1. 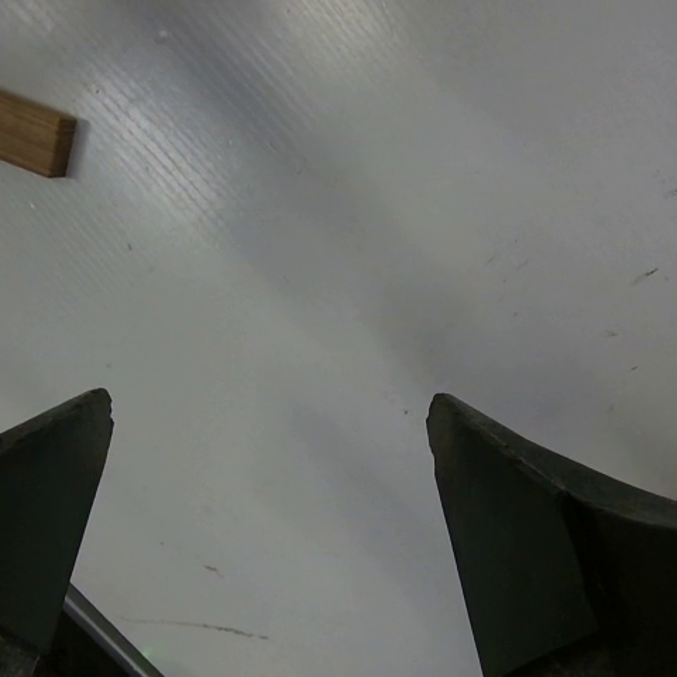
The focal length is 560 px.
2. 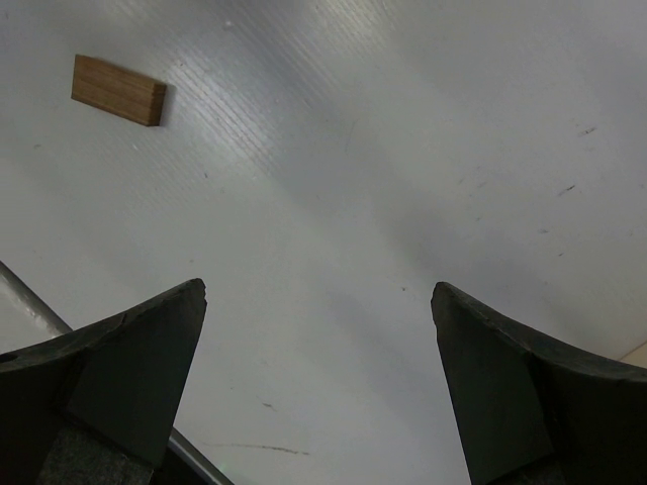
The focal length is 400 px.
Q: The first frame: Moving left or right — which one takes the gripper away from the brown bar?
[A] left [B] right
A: B
